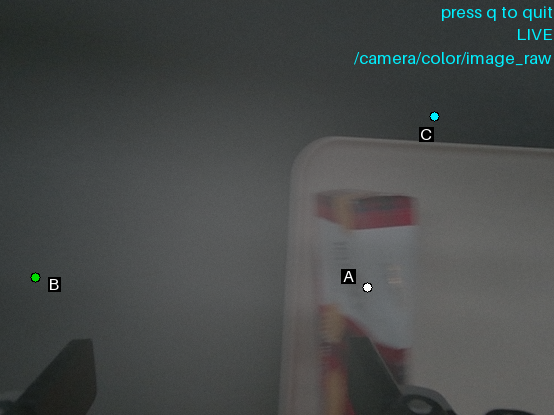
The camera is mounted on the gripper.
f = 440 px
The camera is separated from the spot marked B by 34 cm.
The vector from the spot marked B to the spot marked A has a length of 26 cm.
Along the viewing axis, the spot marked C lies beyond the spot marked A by 10 cm.
